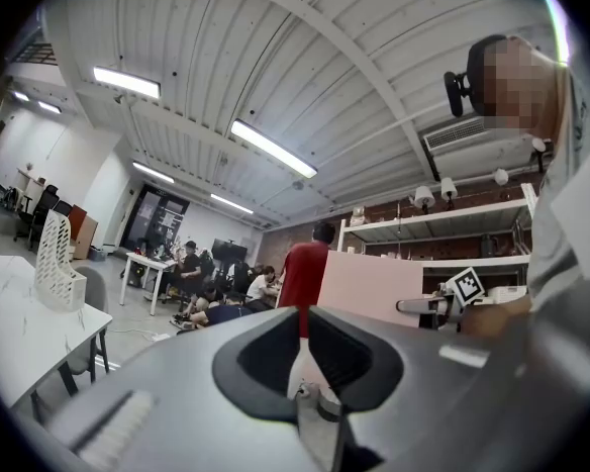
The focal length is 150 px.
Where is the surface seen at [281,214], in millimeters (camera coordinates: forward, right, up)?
(5048, -457, 711)

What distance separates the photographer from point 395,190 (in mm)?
2113

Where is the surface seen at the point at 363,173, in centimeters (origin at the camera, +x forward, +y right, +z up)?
(228.9, 112.8, 104.1)

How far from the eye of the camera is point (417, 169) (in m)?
1.801

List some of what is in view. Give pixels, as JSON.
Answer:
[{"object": "holder", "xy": [59, 264]}]

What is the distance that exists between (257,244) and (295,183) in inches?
161.68

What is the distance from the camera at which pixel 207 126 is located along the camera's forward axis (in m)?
1.936

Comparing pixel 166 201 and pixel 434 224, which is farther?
pixel 166 201

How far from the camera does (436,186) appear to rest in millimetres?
1556

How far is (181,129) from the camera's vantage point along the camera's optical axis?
1761mm

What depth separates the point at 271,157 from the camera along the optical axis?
8.038 feet

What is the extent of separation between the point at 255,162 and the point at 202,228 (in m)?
3.755

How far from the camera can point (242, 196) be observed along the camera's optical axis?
4.266 meters

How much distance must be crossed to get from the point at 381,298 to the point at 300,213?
4.321m

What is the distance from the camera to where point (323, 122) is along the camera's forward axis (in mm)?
1604

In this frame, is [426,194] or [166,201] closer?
[426,194]

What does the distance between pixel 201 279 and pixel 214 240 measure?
284.0cm

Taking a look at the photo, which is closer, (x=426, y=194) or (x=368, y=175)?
(x=426, y=194)
